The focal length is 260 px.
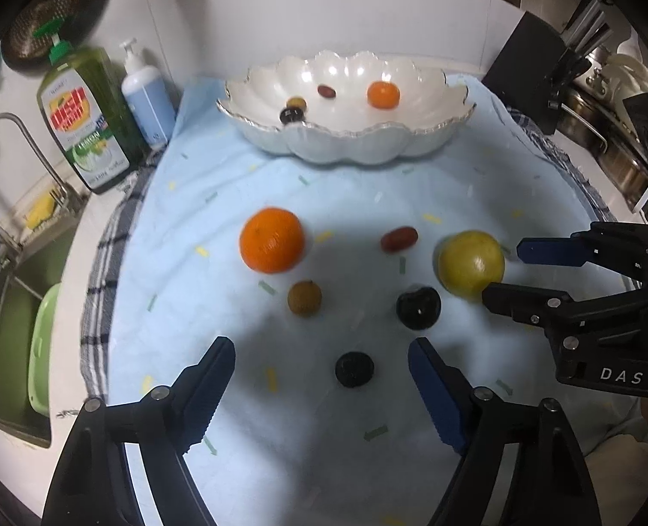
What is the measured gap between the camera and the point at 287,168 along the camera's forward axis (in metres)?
0.24

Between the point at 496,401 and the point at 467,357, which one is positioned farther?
the point at 467,357

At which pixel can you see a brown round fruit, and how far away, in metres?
(305, 298), 0.158 metres

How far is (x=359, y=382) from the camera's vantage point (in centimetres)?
13.6

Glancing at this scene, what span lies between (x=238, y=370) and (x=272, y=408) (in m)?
0.03

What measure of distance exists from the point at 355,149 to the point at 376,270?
95mm

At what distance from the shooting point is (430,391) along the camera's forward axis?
0.277 ft

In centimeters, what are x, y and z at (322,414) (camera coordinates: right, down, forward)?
(-0.1, 8.7, 13.3)

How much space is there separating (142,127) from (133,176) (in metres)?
0.07

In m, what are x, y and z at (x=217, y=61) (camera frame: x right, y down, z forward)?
(-0.157, -0.305, 0.286)

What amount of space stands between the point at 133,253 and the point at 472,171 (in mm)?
351

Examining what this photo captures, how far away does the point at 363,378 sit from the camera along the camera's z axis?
13.7 centimetres

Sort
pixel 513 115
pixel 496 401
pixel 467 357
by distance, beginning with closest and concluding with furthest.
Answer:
1. pixel 496 401
2. pixel 467 357
3. pixel 513 115

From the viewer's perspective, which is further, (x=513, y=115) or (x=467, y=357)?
(x=513, y=115)

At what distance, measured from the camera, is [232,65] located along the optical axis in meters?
0.30

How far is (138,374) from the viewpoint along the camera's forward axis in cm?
14.2

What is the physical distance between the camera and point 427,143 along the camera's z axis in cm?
19.8

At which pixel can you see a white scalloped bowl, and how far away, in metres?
(346, 146), 0.189 metres

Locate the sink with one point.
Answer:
[7,322]

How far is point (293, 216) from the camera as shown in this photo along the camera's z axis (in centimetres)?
17.6

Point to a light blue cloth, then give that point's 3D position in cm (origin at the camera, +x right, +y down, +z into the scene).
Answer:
[221,180], at (-10.2, -8.3, 24.1)

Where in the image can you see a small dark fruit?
(354, 369)

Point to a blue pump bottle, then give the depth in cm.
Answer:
(146, 99), 23.6 cm
